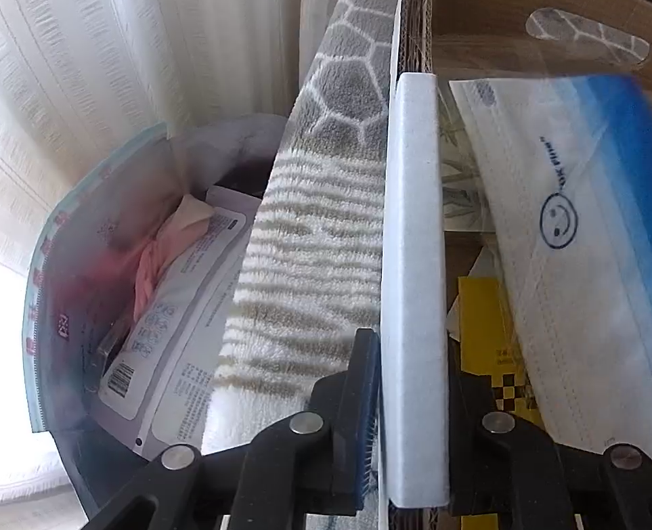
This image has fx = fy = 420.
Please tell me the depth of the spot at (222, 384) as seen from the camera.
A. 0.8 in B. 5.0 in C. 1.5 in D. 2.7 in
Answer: B.
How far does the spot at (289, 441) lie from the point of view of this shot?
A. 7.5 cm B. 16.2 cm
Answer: A.
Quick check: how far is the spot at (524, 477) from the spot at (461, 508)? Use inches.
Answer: 0.5 in
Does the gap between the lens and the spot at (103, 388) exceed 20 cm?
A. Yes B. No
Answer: A.
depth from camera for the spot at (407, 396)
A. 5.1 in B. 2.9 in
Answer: B.
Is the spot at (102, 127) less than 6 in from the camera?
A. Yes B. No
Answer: B.
